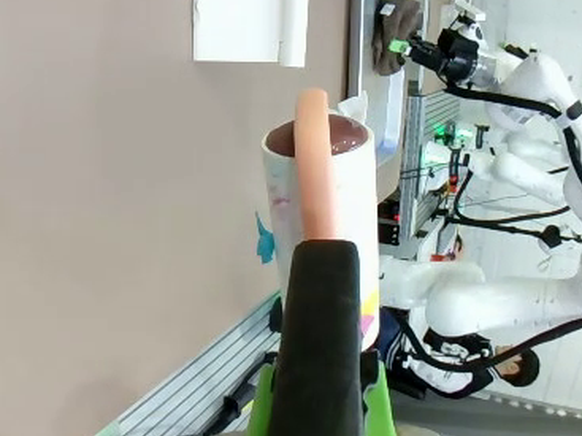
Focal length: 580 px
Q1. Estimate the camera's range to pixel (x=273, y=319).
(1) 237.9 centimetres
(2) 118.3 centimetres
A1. 2

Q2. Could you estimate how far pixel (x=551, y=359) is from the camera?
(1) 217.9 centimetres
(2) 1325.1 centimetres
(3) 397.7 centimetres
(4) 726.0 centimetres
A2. 3

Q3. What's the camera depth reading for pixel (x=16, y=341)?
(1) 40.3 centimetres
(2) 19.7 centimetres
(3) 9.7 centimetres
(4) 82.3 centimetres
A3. 1

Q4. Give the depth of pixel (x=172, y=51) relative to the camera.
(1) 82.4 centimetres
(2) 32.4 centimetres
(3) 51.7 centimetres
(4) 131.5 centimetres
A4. 3

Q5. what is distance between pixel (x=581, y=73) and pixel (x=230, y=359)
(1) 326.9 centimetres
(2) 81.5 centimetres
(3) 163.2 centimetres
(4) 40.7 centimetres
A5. 1

